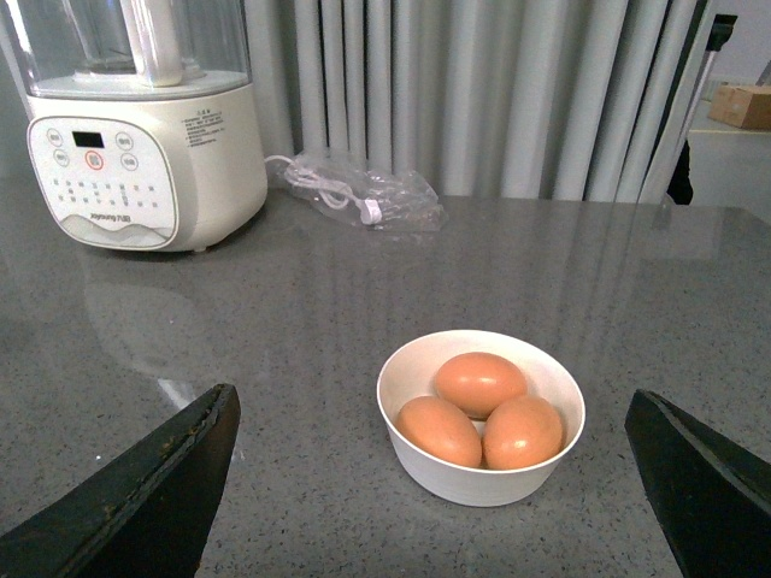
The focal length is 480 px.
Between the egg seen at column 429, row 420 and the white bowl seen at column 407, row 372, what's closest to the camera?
egg

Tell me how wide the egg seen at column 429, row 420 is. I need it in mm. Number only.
30

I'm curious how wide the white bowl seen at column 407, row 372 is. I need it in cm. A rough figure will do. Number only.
12

